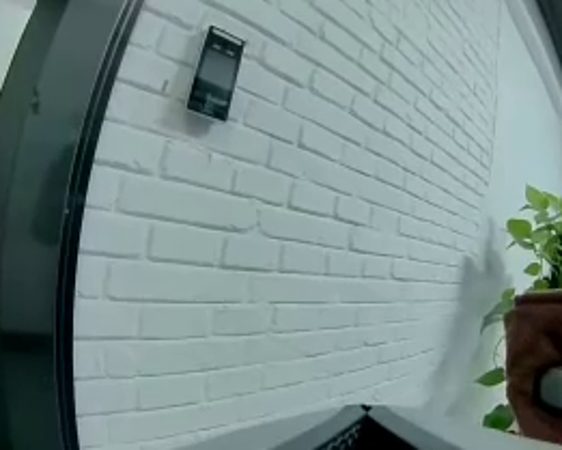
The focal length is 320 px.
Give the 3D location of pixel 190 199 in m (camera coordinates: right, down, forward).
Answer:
(-0.152, -0.044, 0.558)

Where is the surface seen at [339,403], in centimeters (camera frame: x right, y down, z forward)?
(13.6, 47.0, 77.0)

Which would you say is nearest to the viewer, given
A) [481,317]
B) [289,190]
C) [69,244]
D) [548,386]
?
[548,386]

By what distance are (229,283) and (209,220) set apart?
0.119 meters

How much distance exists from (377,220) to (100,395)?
0.709m

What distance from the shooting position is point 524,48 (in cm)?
153.4

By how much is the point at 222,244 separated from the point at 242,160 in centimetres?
15.5

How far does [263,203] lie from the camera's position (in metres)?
0.636

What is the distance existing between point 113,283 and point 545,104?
9.116 feet

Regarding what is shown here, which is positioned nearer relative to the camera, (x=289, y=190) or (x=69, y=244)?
(x=69, y=244)

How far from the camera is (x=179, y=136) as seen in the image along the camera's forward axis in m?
0.542

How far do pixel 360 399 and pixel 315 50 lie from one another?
35.50 inches

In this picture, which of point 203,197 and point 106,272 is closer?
point 106,272

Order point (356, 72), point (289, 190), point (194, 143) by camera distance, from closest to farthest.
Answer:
1. point (194, 143)
2. point (289, 190)
3. point (356, 72)

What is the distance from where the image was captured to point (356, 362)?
803mm

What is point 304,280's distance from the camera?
2.288 feet

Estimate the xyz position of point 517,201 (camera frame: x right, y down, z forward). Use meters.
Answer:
(1.302, -0.158, 1.498)

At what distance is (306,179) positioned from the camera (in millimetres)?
688

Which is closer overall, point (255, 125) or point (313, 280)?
point (255, 125)

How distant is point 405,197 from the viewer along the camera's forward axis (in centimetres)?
88.5

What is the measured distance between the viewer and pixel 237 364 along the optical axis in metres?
0.613

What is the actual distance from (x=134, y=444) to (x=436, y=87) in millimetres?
1225

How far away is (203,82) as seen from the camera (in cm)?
53.0
